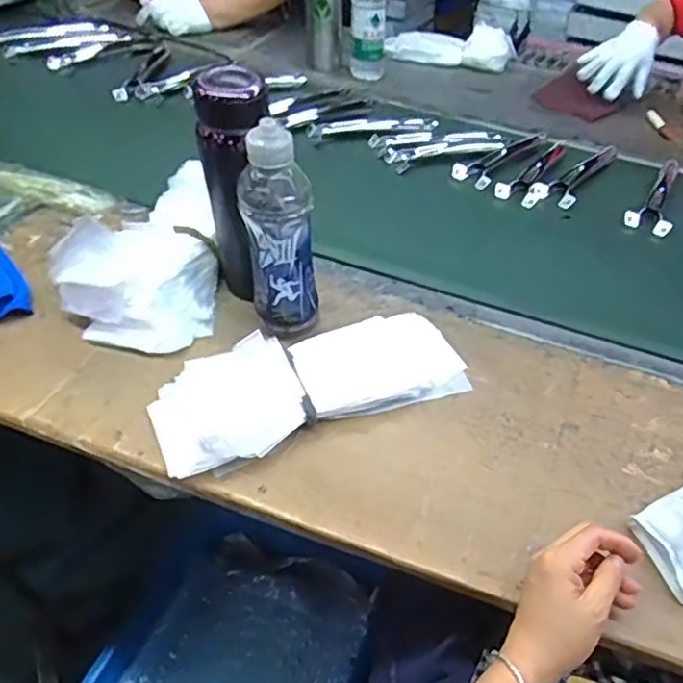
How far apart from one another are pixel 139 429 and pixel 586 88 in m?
1.032

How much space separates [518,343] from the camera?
0.704 meters

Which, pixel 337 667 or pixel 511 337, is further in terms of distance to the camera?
pixel 337 667

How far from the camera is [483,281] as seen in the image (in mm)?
1002

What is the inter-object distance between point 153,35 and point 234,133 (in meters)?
0.865

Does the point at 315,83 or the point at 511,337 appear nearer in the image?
the point at 511,337

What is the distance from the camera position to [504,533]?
1.766 ft

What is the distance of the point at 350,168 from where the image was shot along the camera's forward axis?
40.60 inches

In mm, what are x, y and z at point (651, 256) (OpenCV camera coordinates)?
(458, -126, 891)

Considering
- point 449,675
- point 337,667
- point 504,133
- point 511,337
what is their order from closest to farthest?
1. point 449,675
2. point 511,337
3. point 337,667
4. point 504,133

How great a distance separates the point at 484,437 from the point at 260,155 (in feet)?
1.099

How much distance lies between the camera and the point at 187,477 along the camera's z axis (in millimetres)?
575

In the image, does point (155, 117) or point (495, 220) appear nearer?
point (495, 220)

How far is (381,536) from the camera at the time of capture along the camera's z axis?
0.537m

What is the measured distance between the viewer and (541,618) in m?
0.432

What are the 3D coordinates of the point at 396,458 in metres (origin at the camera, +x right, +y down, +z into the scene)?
(0.053, 0.111, 0.589)

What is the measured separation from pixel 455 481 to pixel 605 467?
0.150 m

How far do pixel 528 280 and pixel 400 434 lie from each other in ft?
1.583

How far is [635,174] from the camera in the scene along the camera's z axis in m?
1.015

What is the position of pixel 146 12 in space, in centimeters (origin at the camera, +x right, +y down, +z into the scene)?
(-37.8, -65.2, 137.0)

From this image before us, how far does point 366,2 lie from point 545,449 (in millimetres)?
951

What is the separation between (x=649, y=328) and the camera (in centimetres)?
98.8

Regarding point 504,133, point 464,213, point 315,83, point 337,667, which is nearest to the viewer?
point 337,667
